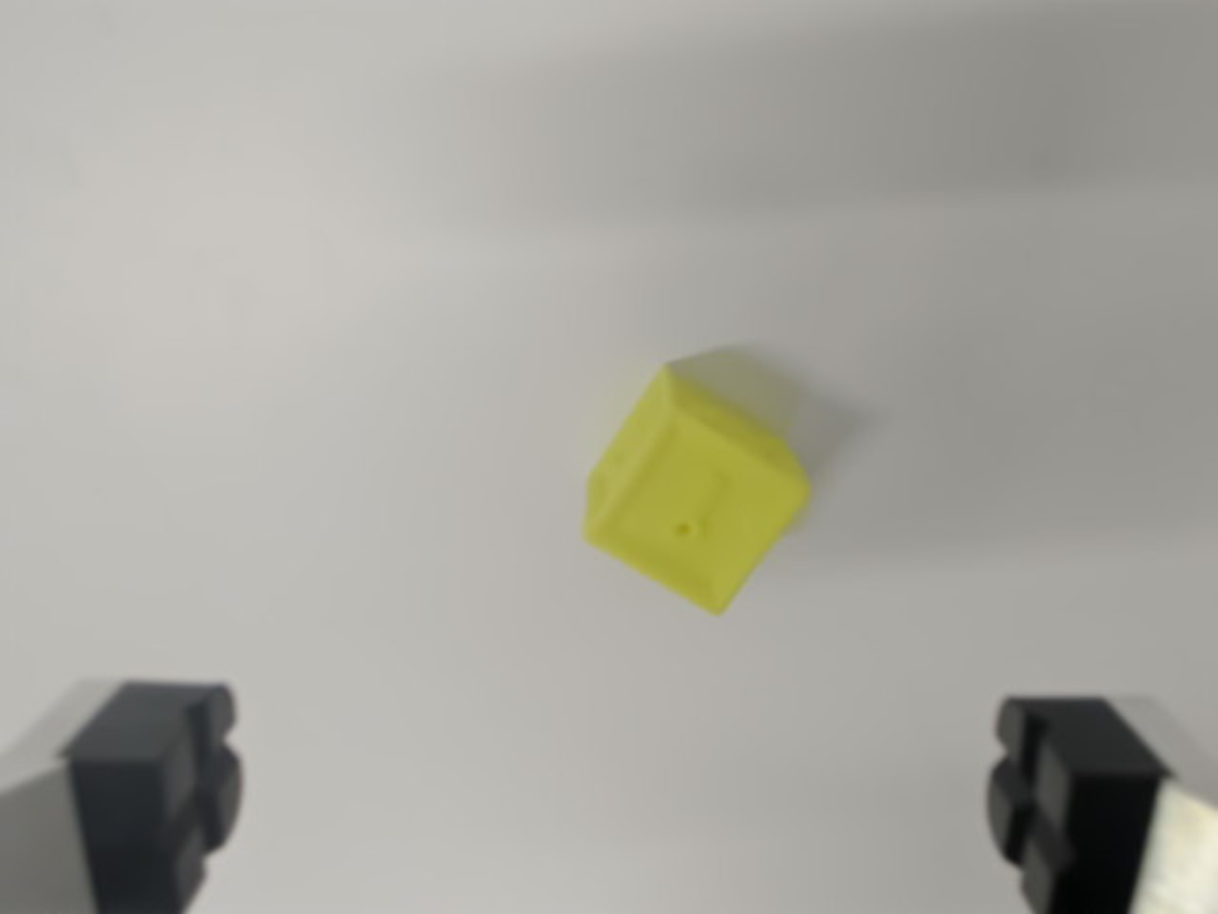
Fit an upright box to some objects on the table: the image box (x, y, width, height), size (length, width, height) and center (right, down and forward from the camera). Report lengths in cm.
1. yellow cube: [584, 368, 227, 247], [5.7, 5.5, 5.6], [2.7, 0.7, 32.9] cm

